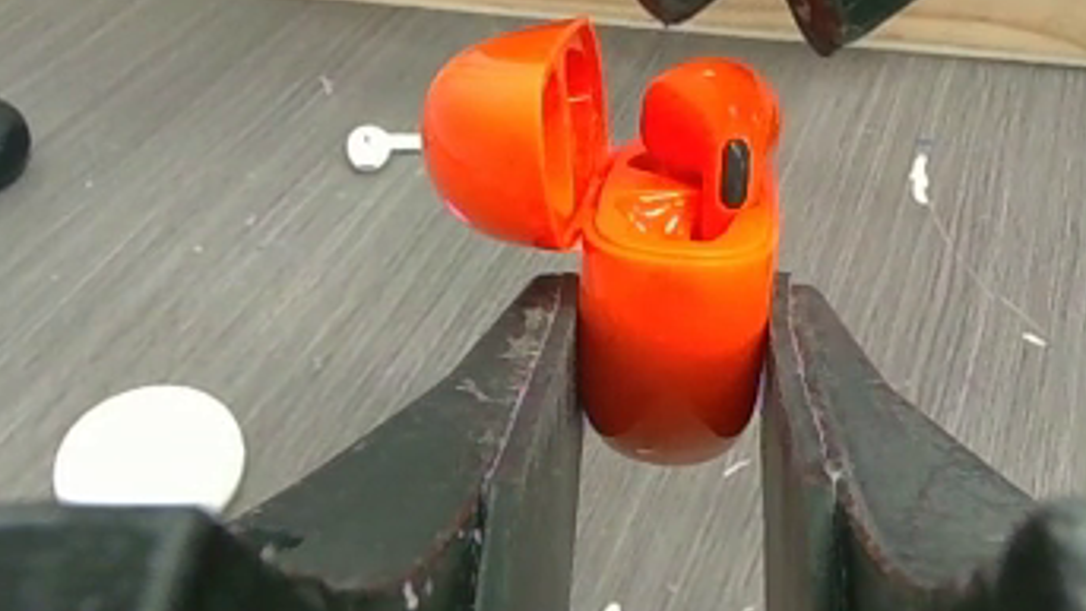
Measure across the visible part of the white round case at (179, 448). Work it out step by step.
Physical size: about 4.9 cm
Edges: (63, 443), (246, 451)
Size in the image = sqrt((246 - 63)^2 + (451 - 443)^2) = 183 px
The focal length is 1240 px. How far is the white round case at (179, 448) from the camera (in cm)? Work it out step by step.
Distance from the camera = focal length * physical size / size in the image = 1240 * 4.9 / 183 = 33.2 cm
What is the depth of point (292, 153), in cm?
47.5
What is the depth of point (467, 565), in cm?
6.9
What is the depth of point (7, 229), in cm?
42.8
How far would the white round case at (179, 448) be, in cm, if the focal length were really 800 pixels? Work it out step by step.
Distance from the camera = focal length * physical size / size in the image = 800 * 4.9 / 183 = 21.4 cm
